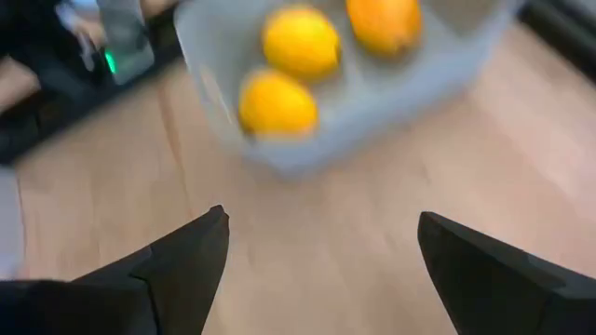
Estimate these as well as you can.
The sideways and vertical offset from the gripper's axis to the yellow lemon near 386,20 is 2 inches right and 3 inches up.
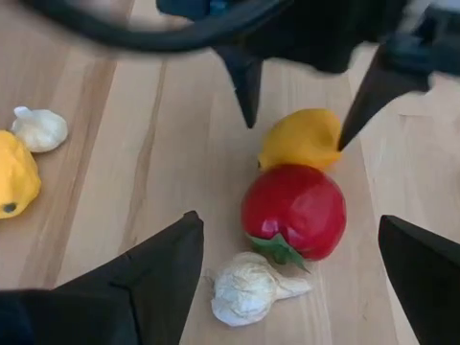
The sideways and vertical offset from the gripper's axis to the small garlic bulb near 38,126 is 7 inches left and 0 inches up.
